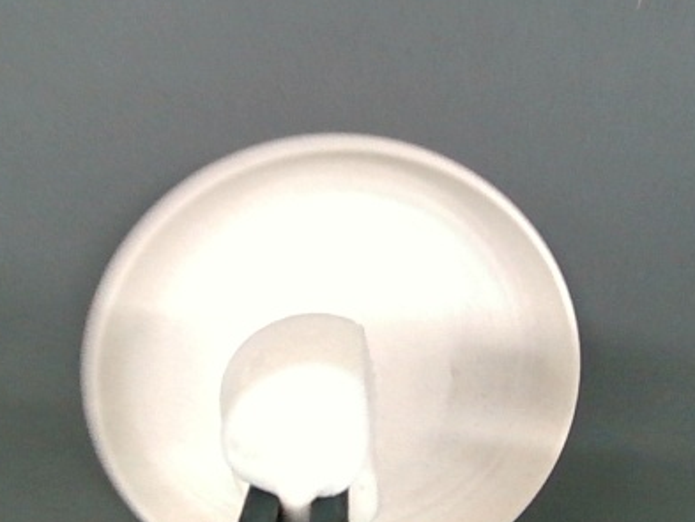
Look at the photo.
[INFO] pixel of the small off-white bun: (297, 414)
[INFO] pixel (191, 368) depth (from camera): 0.288 metres
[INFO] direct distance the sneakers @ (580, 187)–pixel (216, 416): no sneakers in view
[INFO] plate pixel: (457, 282)
